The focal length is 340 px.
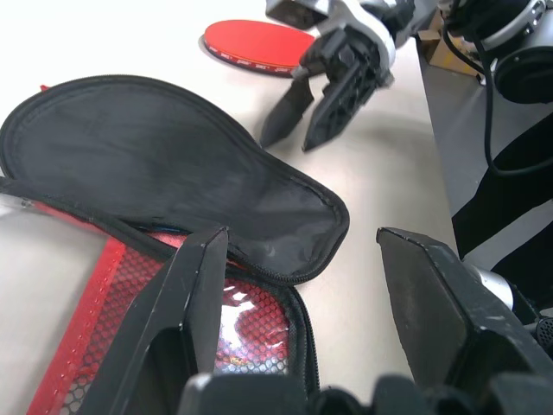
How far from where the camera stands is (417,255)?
80 mm

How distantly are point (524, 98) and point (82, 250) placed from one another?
37.4 centimetres

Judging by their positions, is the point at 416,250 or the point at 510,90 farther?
the point at 510,90

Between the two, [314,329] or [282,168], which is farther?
[282,168]

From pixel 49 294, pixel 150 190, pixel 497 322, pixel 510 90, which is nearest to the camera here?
pixel 497 322

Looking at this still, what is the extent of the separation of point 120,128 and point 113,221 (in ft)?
0.330

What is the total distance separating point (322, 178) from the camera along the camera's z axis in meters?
0.284

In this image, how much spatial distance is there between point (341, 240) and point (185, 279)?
17.5 centimetres

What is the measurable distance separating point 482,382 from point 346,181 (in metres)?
0.230

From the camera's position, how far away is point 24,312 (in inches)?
6.74

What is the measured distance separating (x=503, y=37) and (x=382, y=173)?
0.494ft

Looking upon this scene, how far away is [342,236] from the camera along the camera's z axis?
23.8cm

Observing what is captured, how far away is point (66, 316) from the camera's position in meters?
0.173

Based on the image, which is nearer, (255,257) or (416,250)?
(416,250)

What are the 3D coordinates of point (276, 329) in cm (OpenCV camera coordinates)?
(0.0, 6.6, 18.6)

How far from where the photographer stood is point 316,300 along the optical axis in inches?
8.08

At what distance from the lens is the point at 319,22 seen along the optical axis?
0.259 m

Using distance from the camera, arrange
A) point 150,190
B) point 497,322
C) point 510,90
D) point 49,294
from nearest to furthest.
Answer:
point 497,322, point 49,294, point 150,190, point 510,90

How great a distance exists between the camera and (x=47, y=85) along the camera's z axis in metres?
0.301

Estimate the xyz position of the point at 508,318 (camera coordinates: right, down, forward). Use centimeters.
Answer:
(4.2, 2.0, 6.2)

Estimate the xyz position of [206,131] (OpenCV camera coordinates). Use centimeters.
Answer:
(-5.8, -6.3, 28.7)

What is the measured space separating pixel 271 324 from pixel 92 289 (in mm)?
96

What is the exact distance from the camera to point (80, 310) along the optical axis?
0.169 meters
